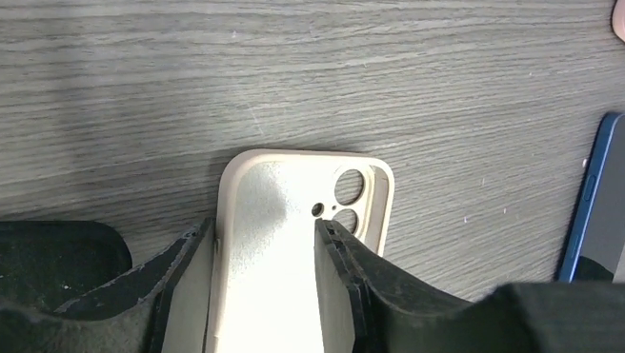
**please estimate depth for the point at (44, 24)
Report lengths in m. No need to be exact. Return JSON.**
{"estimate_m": 0.11}

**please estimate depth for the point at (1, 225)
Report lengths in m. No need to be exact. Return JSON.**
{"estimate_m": 0.11}

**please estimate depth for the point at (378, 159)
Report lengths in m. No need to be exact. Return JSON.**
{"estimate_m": 0.18}

